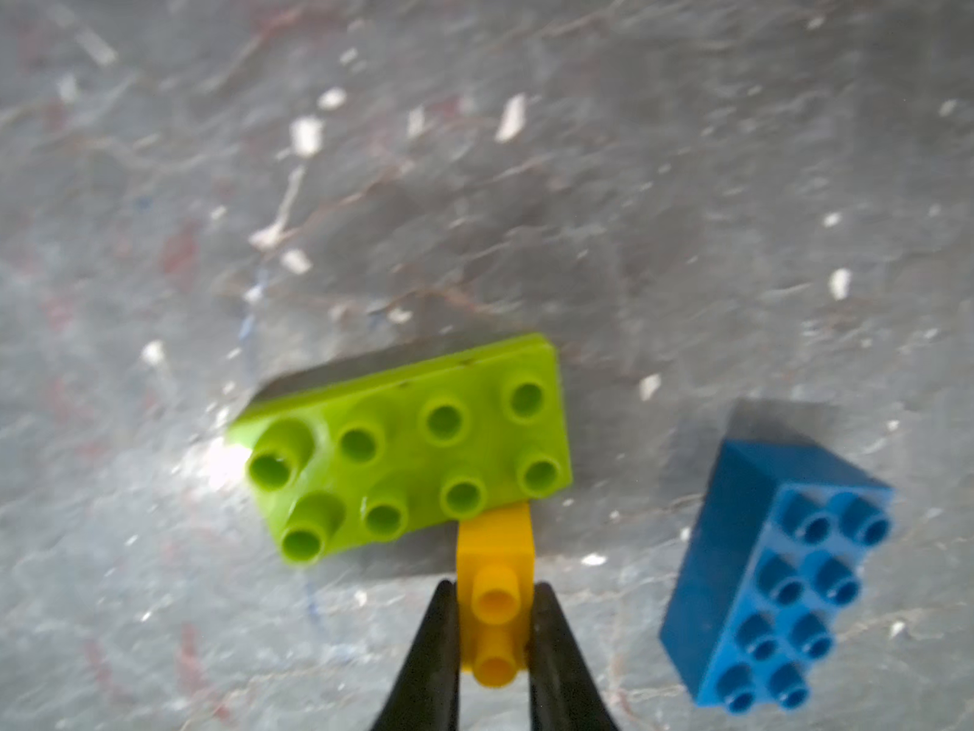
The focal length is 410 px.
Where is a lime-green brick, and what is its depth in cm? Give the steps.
Position in the image: (386, 452)
Edge pixels: (248, 483), (561, 399)
Size in pixels = sqrt((561 - 248)^2 + (483 - 399)^2) = 324 px
Real size: about 6.1 cm
Depth = focal length * real size / size in pixels = 410 * 6.1 / 324 = 7.7 cm
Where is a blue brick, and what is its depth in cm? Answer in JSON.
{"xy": [792, 521], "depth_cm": 9.0}
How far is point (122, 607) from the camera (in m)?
0.09
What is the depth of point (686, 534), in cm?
11.5
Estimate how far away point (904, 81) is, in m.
0.09
